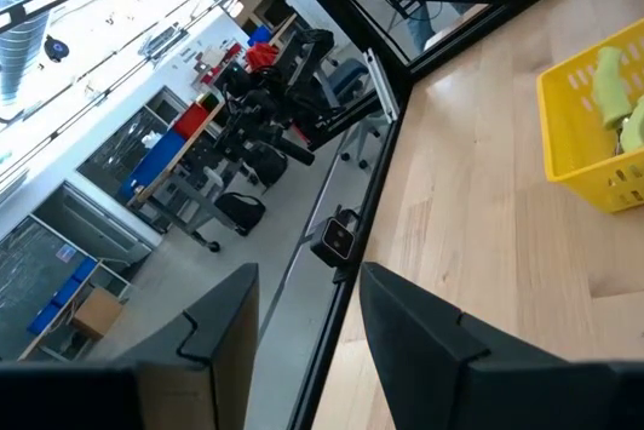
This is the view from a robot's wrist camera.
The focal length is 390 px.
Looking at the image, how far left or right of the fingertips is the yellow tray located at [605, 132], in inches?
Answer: 9.9 in to the right
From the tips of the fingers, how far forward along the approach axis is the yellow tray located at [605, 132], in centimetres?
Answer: 21.9 cm
